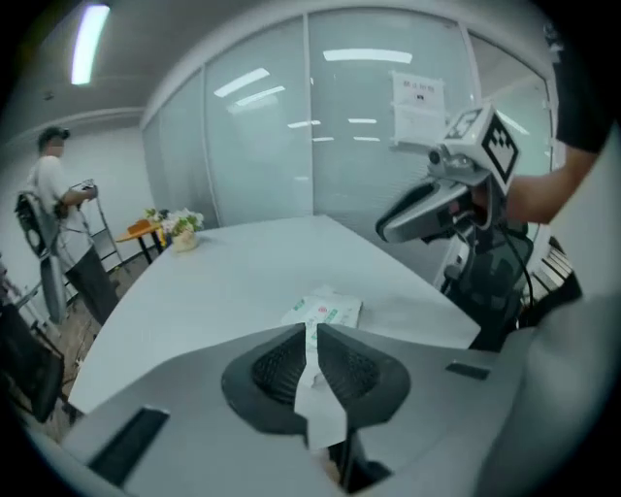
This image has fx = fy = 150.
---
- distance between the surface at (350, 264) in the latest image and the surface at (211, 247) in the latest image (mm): 643
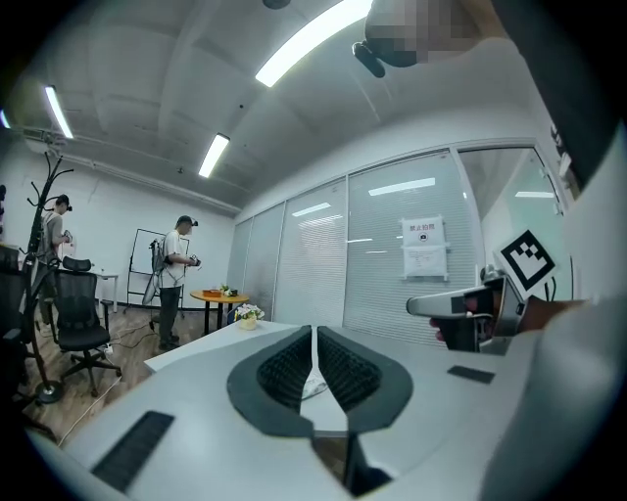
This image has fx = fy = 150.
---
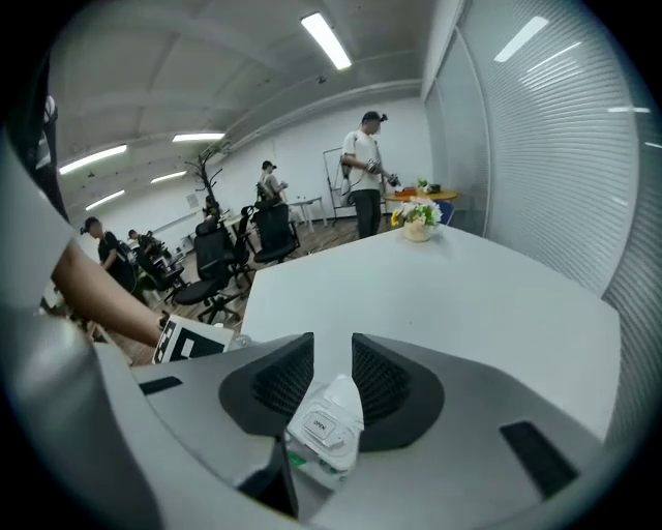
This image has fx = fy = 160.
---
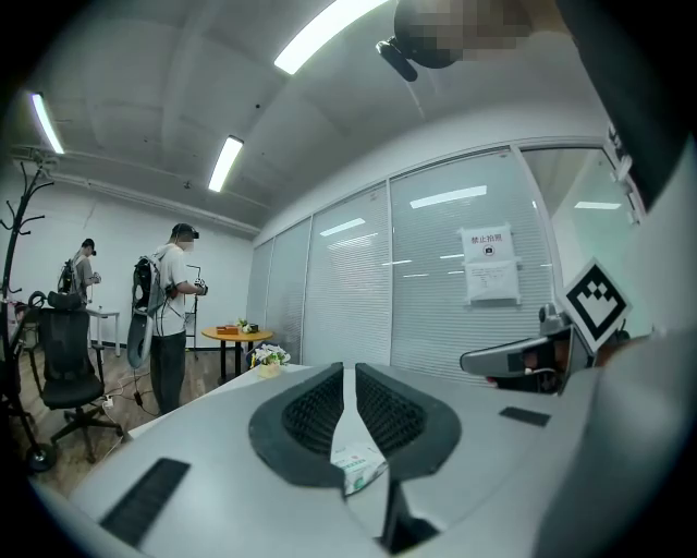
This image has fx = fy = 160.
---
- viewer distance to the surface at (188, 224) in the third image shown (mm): 5336
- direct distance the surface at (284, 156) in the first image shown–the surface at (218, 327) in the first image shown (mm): 1134
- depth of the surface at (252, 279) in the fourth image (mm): 3467
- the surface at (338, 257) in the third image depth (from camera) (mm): 675
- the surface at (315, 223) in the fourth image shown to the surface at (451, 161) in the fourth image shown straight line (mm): 1692
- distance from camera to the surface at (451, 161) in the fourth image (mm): 1066
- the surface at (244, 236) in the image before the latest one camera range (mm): 1974
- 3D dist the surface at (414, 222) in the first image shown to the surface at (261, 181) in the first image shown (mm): 1284
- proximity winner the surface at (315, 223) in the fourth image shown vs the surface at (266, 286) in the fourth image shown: surface at (315, 223) in the fourth image shown
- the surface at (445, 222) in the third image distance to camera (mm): 923
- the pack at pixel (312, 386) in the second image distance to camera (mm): 463
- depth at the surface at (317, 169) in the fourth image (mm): 2369
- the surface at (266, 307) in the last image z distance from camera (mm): 2783
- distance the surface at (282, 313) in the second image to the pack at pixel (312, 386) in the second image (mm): 1616
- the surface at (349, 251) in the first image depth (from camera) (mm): 572
